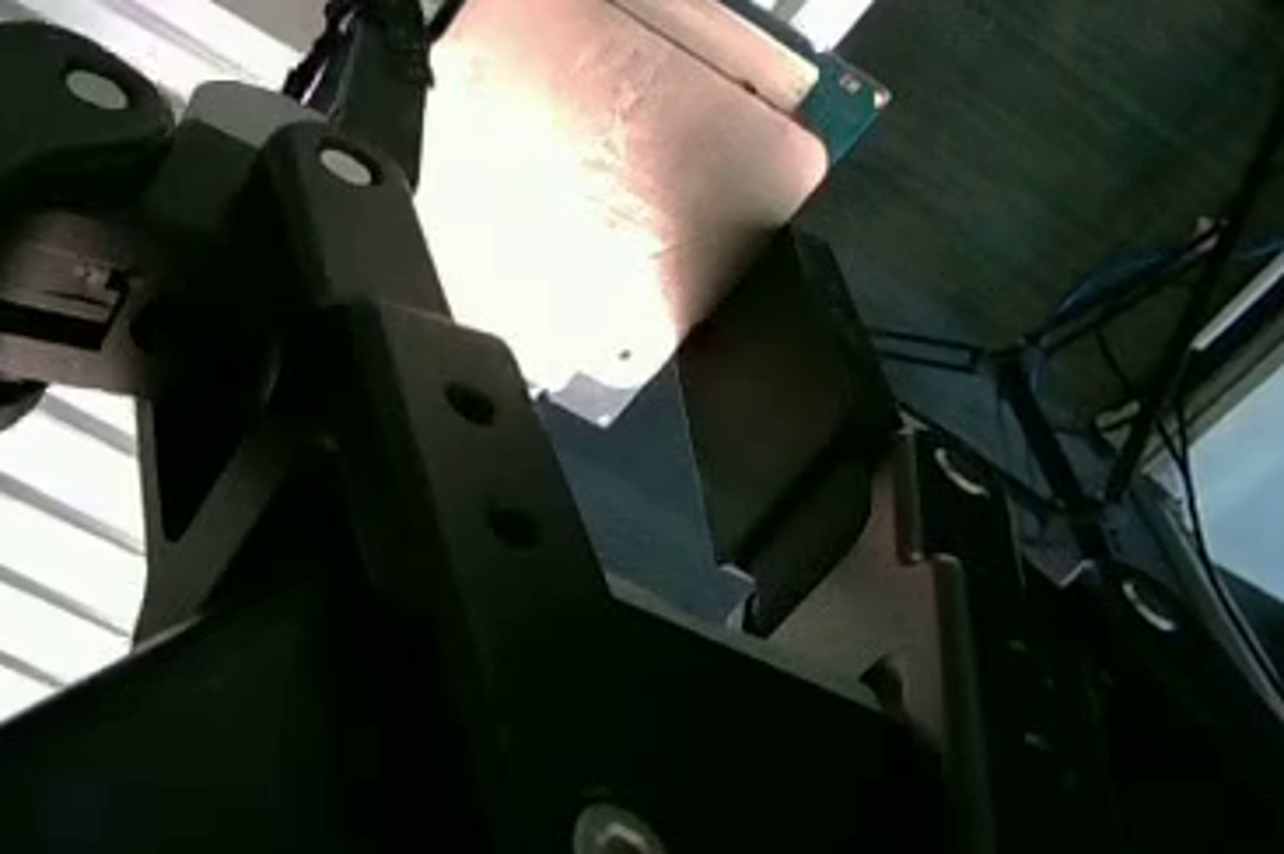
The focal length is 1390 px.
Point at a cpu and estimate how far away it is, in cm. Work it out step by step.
Pixel: (607, 169)
Endpoints: (430, 54), (742, 261)
Span in the image = √((742 - 430)² + (261 - 54)²) = 374 px
Physical span ≈ 4.2 cm
Distance from the camera = focal length × physical span / span in the image = 1390 × 4.2 / 374 = 15.6 cm
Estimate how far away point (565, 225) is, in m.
0.152
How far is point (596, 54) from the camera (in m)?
0.142
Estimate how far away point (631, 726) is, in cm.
7.2
